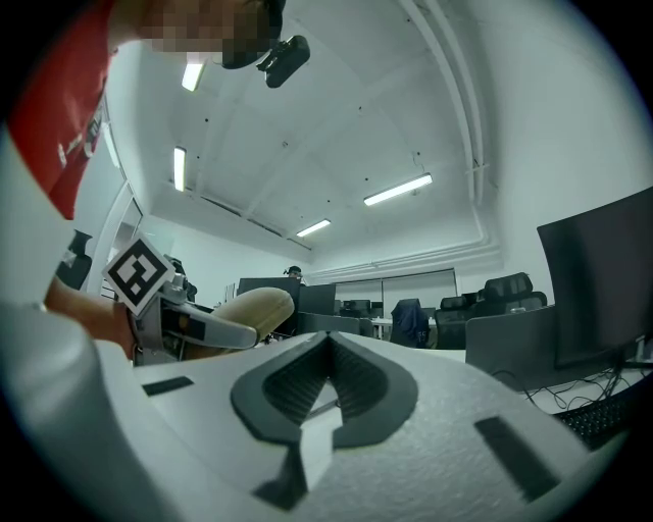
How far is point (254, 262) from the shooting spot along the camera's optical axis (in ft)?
14.356

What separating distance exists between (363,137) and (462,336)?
3084 mm

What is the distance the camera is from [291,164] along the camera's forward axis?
96.17 inches

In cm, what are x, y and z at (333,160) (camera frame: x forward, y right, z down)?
(245.0, 10.2, -173.8)

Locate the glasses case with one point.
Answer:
(251, 305)

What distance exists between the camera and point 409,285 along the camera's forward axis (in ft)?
10.925

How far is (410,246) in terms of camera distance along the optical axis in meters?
3.290

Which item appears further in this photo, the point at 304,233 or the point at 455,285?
the point at 304,233

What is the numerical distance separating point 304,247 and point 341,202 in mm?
2739

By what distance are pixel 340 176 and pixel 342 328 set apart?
2.873 m

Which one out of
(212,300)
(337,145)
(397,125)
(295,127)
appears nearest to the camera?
(397,125)

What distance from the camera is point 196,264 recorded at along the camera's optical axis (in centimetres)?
323.4

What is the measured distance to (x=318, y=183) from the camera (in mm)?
2993

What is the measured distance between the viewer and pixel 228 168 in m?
2.634

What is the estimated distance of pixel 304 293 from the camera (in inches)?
49.95

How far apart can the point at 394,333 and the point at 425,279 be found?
6.501 ft

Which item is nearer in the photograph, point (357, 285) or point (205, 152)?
point (205, 152)

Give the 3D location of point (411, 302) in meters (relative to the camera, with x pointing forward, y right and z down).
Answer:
(1.654, 0.996, 0.514)
